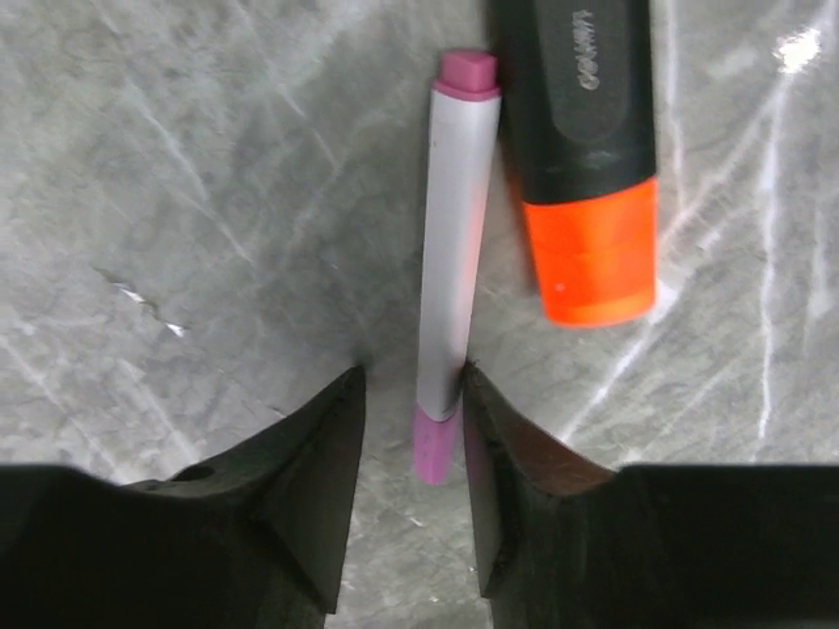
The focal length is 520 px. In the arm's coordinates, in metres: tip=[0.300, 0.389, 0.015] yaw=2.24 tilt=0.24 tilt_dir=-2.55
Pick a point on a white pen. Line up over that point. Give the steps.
White pen: at (467, 95)
Spot straight below the gripper: (411, 375)
Error right in the image ≈ 0.012 m
Error up in the image ≈ 0.078 m
Image right, in the arm's axes = (cos(yaw), sin(yaw)) = (cos(2.24), sin(2.24)) = (-0.620, 0.784)
Image up, in the arm's axes = (-sin(yaw), cos(yaw)) = (-0.784, -0.620)
Move = error right × image right + error up × image up = 0.012 × (-0.620, 0.784) + 0.078 × (-0.784, -0.620) = (-0.069, -0.039) m
Target = tip + move = (0.300, 0.389) + (-0.069, -0.039) = (0.231, 0.350) m
Length of the move = √((-0.069)² + (-0.039)²) = 0.079 m
Lined up before the move (within 0.02 m)? 0.079 ≥ 0.02, so no
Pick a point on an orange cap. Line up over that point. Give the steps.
Orange cap: at (593, 245)
Spot straight below the gripper: (411, 375)
Error right in the image ≈ 0.039 m
Error up in the image ≈ 0.051 m
Image right, in the arm's axes = (cos(yaw), sin(yaw)) = (cos(2.24), sin(2.24)) = (-0.620, 0.784)
Image up, in the arm's axes = (-sin(yaw), cos(yaw)) = (-0.784, -0.620)
Move = error right × image right + error up × image up = 0.039 × (-0.620, 0.784) + 0.051 × (-0.784, -0.620) = (-0.064, -0.001) m
Target = tip + move = (0.300, 0.389) + (-0.064, -0.001) = (0.236, 0.388) m
Length of the move = √((-0.064)² + (-0.001)²) = 0.064 m
Lined up before the move (within 0.02 m)? 0.064 ≥ 0.02, so no
